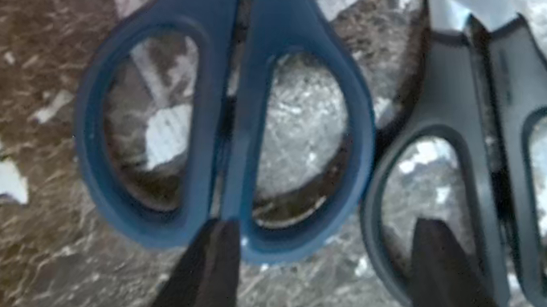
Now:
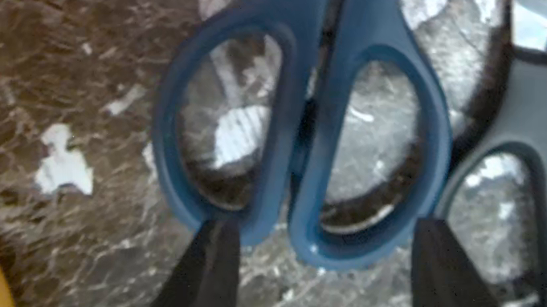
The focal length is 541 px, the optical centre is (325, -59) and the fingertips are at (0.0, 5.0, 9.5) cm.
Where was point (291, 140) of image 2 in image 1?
[213, 137]
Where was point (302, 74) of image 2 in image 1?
[218, 71]
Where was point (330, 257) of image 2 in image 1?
[266, 252]
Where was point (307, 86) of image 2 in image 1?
[226, 83]
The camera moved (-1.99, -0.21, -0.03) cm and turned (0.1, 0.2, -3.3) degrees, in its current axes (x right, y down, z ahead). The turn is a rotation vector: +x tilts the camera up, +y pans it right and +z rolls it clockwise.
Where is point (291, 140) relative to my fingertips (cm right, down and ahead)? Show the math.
Same point in image 1: (213, 137)
Lens distortion: small
With the camera's turn undone = (213, 137) rotated by (-0.1, -0.2, 3.3) degrees = (200, 131)
Shift in x = 200 - 291 = -91 px
Pixels from centre = 200 - 325 = -125 px
Depth = (focal length · move right - pixels from centre · move ahead) / shift = (541 · (-1.99) - (-125) · (-0.03)) / (-91) = (-1076.59 - 3.75) / (-91) = -1080.34 / (-91) = 11.9 cm
Right of the camera ≈ -0.7 cm
Down from the camera ≈ 4.1 cm
From the fingertips = (right, down, depth) - fingertips = (-0.7, 4.1, 11.9) - (0.0, 5.0, 9.5) = (-0.7, -0.9, 2.4) cm
Between the fingers? no
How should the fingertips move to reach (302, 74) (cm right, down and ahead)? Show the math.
Same point in image 1: (218, 71)
Lens distortion: small
With the camera's turn undone = (218, 71) rotated by (-0.1, -0.2, 3.3) degrees = (209, 66)
Shift in x = 209 - 302 = -93 px
Pixels from centre = 209 - 325 = -116 px
Depth = (focal length · move right - pixels from centre · move ahead) / shift = (541 · (-1.99) - (-116) · (-0.03)) / (-93) = (-1076.59 - 3.48) / (-93) = -1080.07 / (-93) = 11.6 cm
Right of the camera ≈ -0.5 cm
Down from the camera ≈ 2.7 cm
From the fingertips = (right, down, depth) - fingertips = (-0.5, 2.7, 11.6) - (0.0, 5.0, 9.5) = (-0.5, -2.3, 2.1) cm
Between the fingers? no
